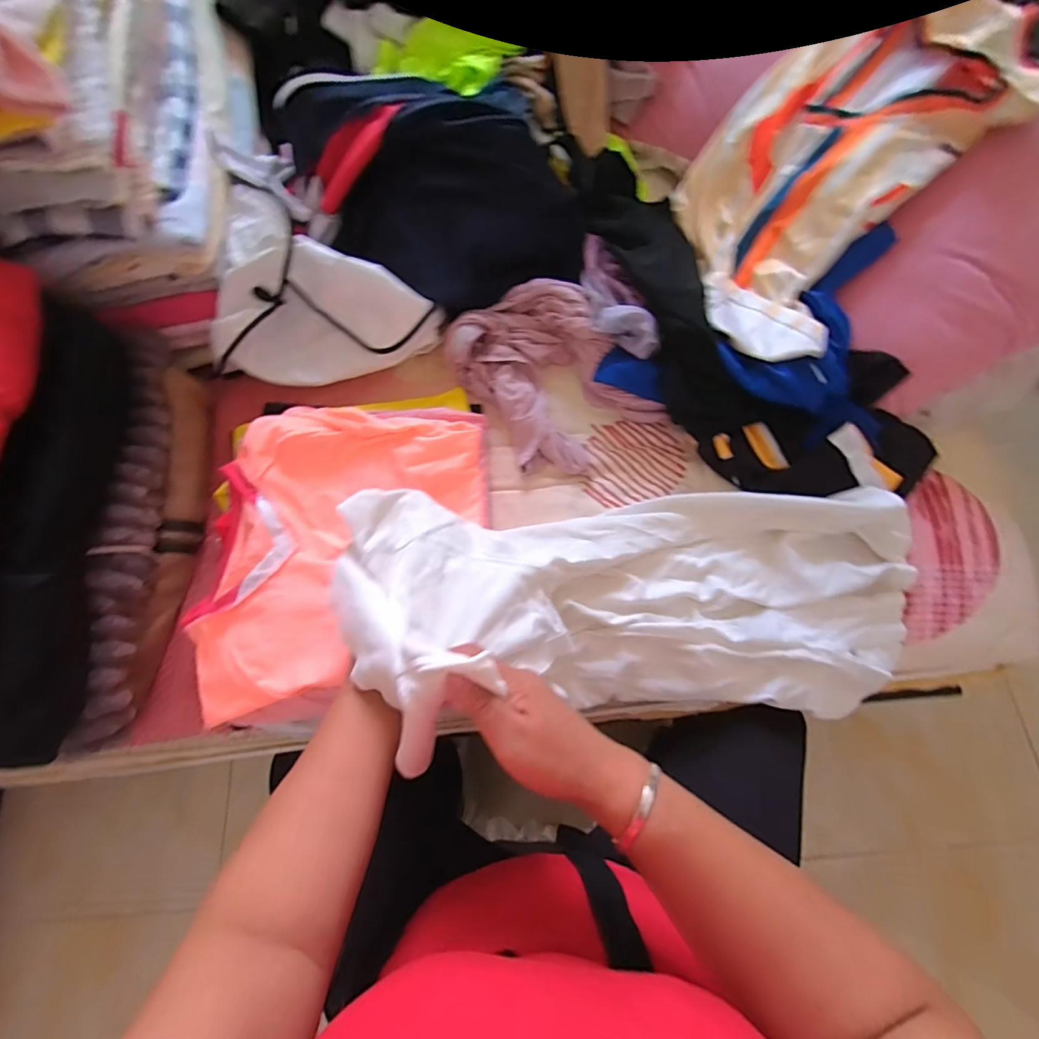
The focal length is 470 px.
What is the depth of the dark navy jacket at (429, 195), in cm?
62.3
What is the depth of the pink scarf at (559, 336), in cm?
60.5
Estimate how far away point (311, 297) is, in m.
0.555
